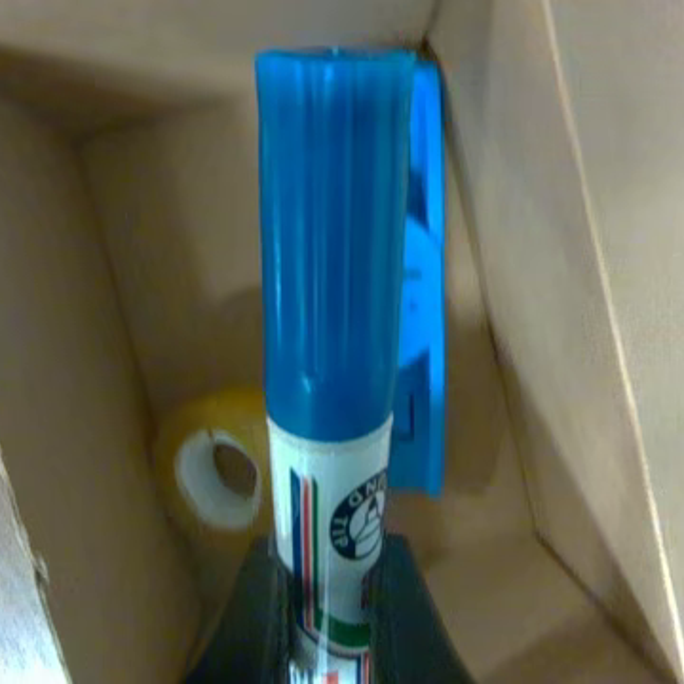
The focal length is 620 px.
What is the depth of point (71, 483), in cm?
15.8
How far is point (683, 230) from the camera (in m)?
0.140
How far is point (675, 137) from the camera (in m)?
0.140
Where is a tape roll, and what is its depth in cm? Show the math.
Location: (221, 515)
Edges: (208, 397), (216, 549)
Size in the image = √((216 − 208)² + (549 − 397)²) = 152 px
True size ≈ 5.3 cm
Distance from the camera = focal length × true size ÷ size in the image = 620 × 5.3 ÷ 152 = 21.6 cm
